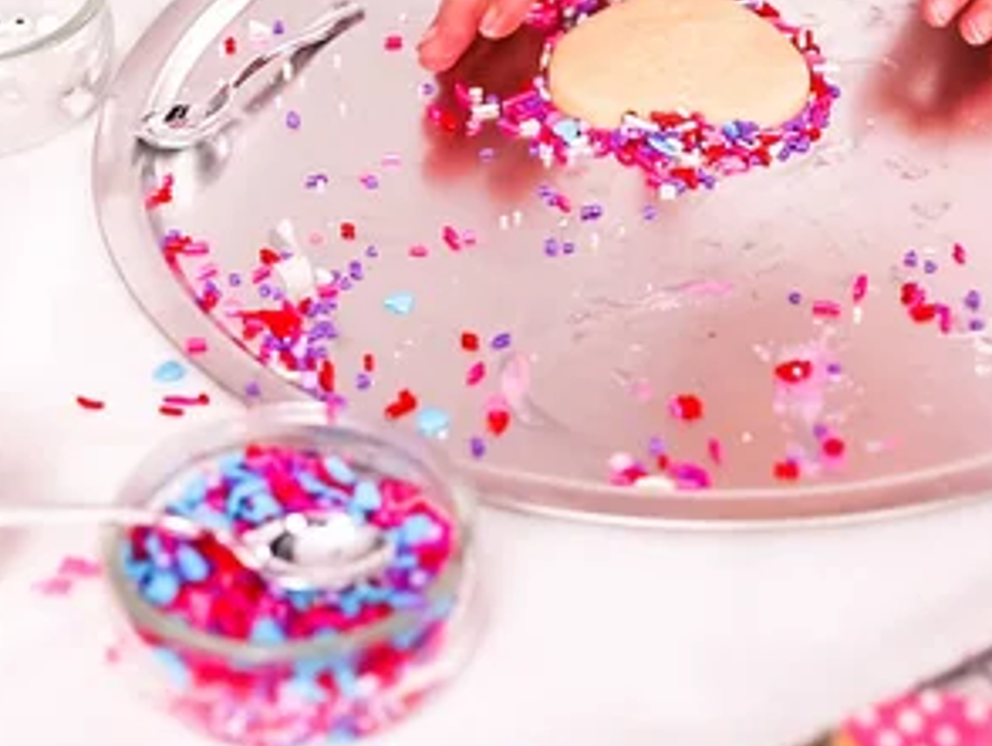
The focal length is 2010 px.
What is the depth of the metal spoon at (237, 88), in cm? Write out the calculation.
Edges: (139, 143), (364, 13)
Real size across the line of sight ≈ 11.3 cm
Size in pixels = sqrt((364 - 139)^2 + (143 - 13)^2) = 260 px
Depth = focal length * real size / size in pixels = 2010 * 11.3 / 260 = 87.4 cm
